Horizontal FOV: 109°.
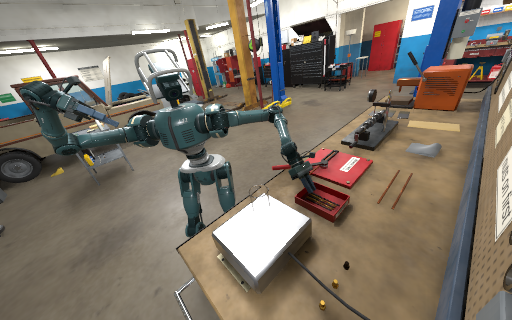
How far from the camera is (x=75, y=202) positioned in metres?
2.731

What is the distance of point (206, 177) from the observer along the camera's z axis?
3.966 ft

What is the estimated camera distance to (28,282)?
1688 millimetres

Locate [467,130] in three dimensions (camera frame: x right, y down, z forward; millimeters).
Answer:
(1317, -184, 1139)

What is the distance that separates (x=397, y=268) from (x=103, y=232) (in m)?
2.718

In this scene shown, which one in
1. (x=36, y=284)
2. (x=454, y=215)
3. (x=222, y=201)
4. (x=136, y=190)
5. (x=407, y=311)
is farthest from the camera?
(x=136, y=190)

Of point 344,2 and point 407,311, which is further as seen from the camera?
point 344,2

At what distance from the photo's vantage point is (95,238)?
6.683ft

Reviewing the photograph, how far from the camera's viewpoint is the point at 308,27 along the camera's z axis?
6.616 meters

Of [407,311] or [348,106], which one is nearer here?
[407,311]

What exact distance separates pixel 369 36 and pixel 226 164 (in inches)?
423.21

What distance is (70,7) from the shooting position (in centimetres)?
547.9

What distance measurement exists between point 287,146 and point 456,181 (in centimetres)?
74.6

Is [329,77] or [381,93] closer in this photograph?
[381,93]

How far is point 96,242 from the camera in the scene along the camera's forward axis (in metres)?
1.984

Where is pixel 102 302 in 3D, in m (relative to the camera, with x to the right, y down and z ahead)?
(-1.204, 1.118, 1.435)

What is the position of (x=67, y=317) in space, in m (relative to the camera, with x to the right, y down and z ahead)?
(-1.422, 1.188, 1.380)

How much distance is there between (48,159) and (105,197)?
11.896 ft

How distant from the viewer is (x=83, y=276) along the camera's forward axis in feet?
5.431

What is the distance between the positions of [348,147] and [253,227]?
87.0 centimetres

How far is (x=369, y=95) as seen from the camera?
45.63 inches

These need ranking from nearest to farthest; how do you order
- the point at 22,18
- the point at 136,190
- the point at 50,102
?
the point at 50,102
the point at 136,190
the point at 22,18

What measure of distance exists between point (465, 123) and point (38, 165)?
6.294m
